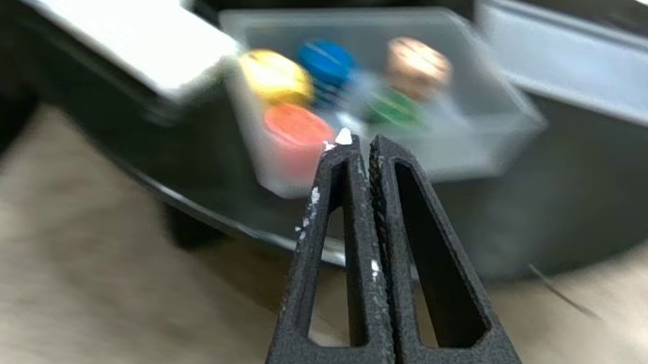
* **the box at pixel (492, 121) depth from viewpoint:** 0.563 m
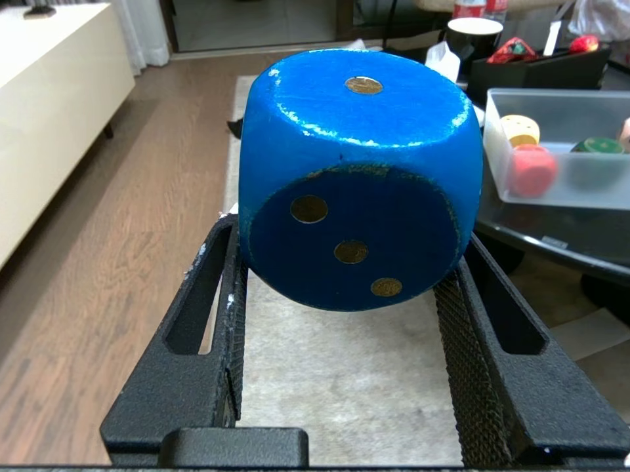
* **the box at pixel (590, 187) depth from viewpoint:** 0.503 m
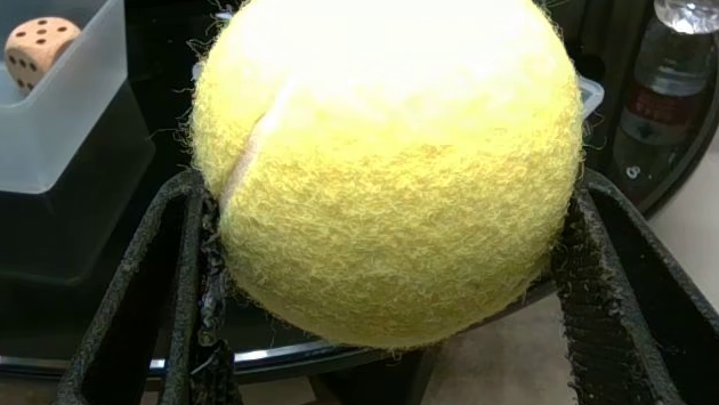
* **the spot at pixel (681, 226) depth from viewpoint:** 0.889 m
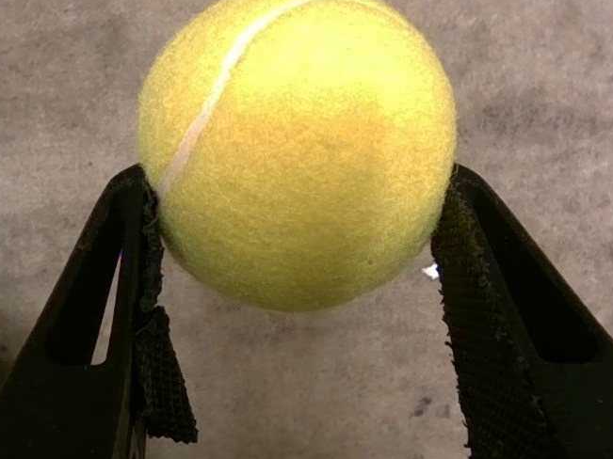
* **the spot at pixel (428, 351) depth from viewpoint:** 0.568 m
